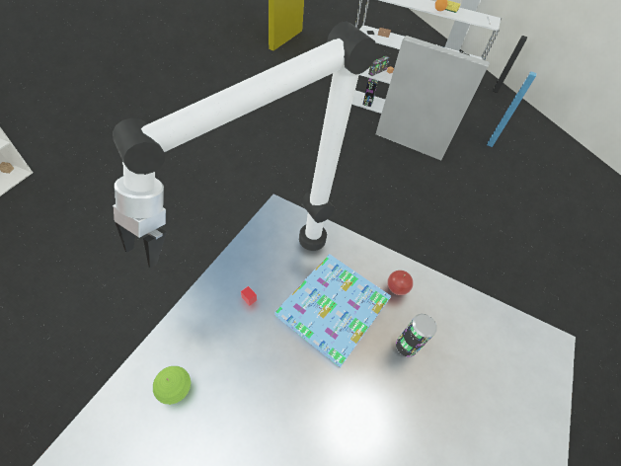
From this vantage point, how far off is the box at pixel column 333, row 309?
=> 86.9 cm
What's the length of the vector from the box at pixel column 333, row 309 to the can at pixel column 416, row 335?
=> 21.1 cm
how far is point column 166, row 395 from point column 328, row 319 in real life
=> 38.0 cm
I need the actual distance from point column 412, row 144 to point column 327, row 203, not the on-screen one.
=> 181.2 cm
